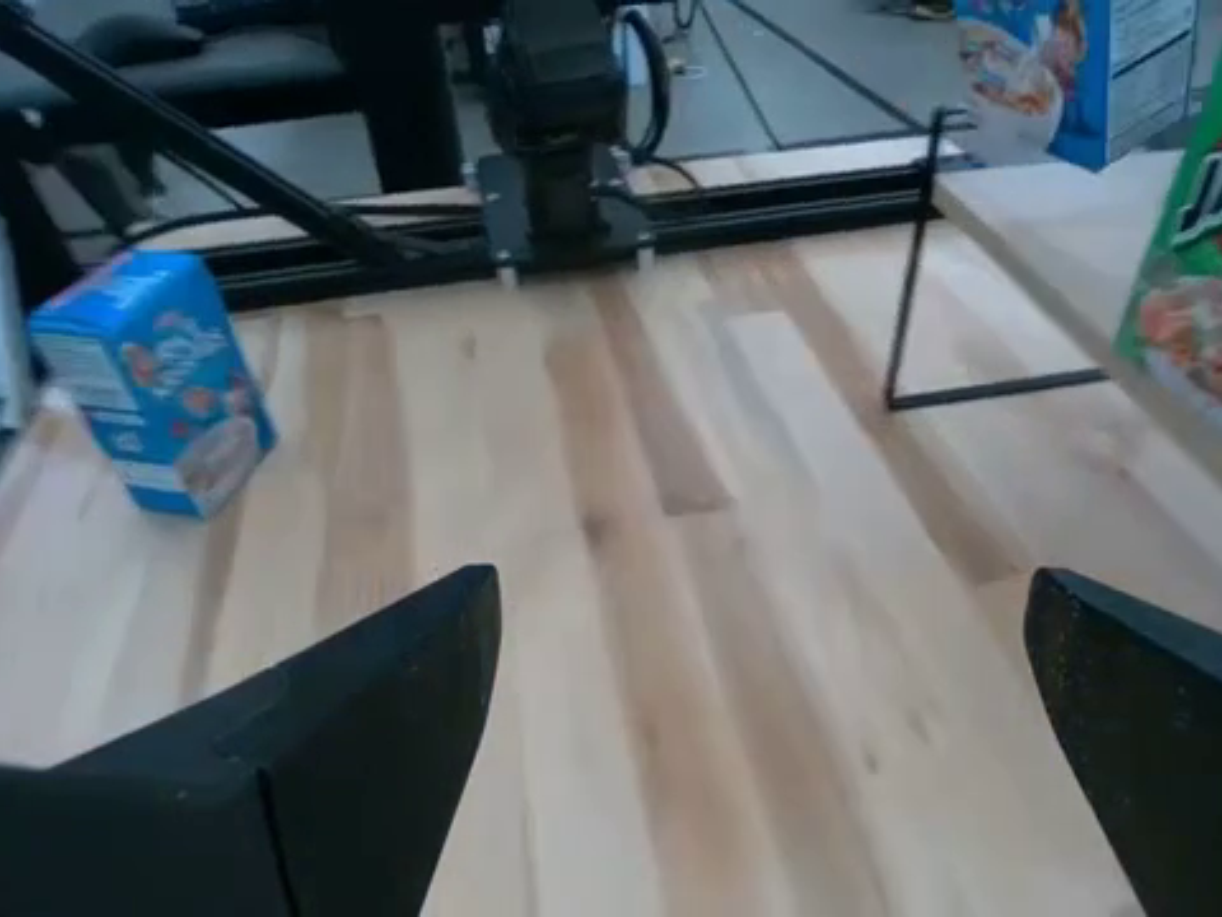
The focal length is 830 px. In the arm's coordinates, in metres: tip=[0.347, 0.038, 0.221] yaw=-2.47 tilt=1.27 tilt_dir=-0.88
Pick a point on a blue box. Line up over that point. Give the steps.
Blue box: pixel (1075, 64)
Where the gripper would land: below the picture
Offset right in the picture ≈ 0.123 m
Offset up in the picture ≈ 0.238 m
Picture right, in the arm's axes = (cos(yaw), sin(yaw)) = (cos(-2.47), sin(-2.47)) = (-0.783, -0.622)
Picture up, in the arm's axes = (-sin(yaw), cos(yaw)) = (0.622, -0.783)
Move = offset right × picture right + offset up × picture up = 0.123 × (-0.783, -0.622) + 0.238 × (0.622, -0.783) = (0.052, -0.263) m
New position = tip + move = (0.347, 0.038) + (0.052, -0.263) = (0.399, -0.225) m
Distance to move = √(0.052² + (-0.263)²) = 0.268 m
Lined up before moving (within 0.02 m)? 0.268 ≥ 0.02, so no
